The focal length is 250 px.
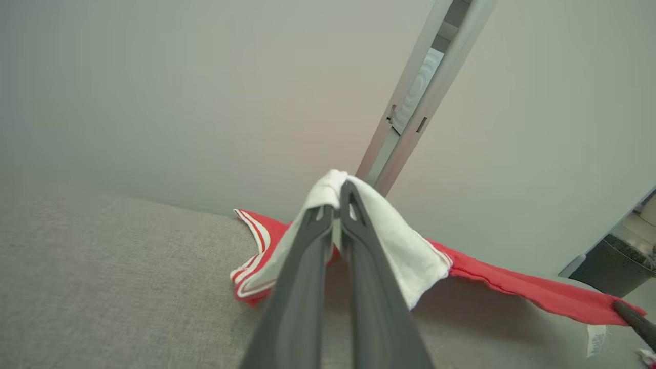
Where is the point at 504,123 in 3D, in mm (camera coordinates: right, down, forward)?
(394, -115, 559)

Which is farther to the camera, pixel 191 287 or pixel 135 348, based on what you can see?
pixel 191 287

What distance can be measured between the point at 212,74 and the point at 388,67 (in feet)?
1.04

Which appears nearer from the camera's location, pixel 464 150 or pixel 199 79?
pixel 199 79

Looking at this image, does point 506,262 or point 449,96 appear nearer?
point 449,96

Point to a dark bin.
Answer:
[610, 267]

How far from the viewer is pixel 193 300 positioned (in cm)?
18.4

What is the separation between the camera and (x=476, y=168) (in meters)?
0.61

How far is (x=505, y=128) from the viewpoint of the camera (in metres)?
0.57

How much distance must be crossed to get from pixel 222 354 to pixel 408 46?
50.3 centimetres

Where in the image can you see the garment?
(517, 287)

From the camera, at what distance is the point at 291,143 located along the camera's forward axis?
51.3 centimetres

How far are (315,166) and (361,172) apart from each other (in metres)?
0.11

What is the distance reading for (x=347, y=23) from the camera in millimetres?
416

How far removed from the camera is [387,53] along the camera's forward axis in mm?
450

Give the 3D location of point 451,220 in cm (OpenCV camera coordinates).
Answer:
(33.2, 12.8, 68.4)

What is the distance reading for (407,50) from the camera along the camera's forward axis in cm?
45.3

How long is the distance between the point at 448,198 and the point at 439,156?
13.5 centimetres

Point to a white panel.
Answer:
(405,241)

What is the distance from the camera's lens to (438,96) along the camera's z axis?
504mm

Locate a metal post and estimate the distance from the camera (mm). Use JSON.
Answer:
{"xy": [425, 97], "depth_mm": 503}
